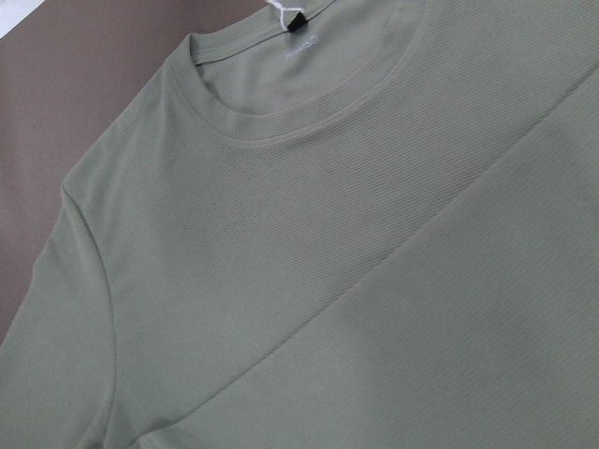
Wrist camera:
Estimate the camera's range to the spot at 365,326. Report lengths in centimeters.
26.9 cm

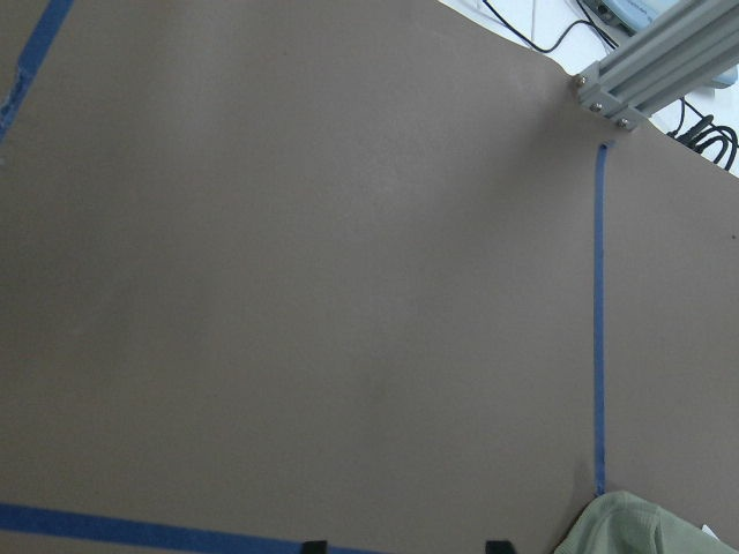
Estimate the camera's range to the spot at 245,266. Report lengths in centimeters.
28.3 cm

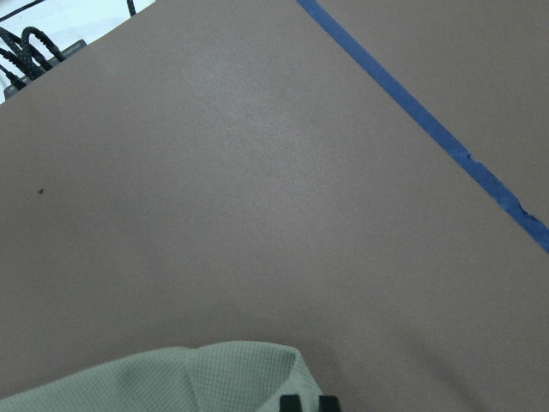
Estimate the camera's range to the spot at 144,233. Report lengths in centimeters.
23.5 cm

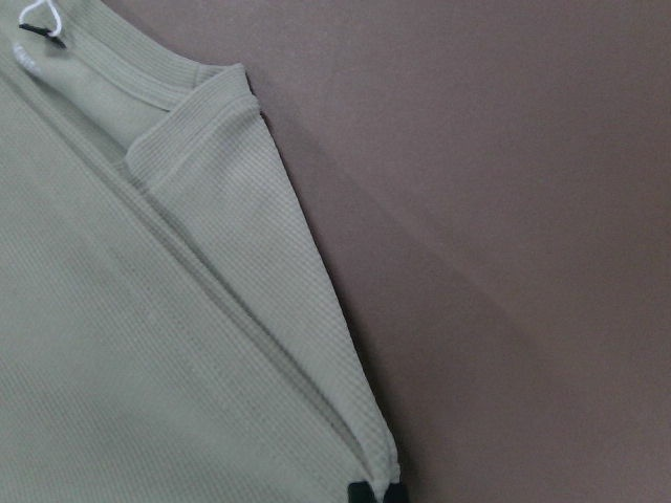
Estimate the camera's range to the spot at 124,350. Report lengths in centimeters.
20.2 cm

